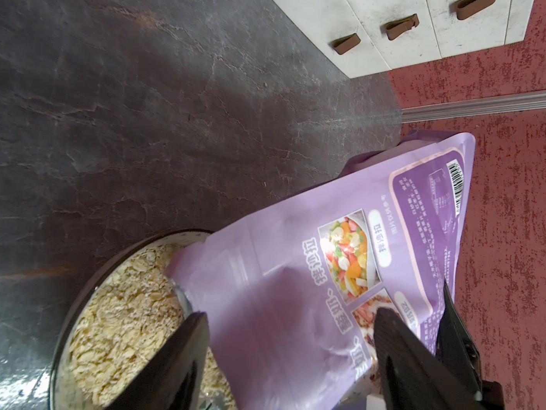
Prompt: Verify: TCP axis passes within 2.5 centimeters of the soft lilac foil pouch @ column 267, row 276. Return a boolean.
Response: True

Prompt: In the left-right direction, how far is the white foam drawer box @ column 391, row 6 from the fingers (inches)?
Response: 4.6 to the right

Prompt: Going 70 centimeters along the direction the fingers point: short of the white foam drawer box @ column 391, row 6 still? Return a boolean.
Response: False

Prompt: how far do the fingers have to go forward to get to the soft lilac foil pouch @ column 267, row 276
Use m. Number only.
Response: 0.025

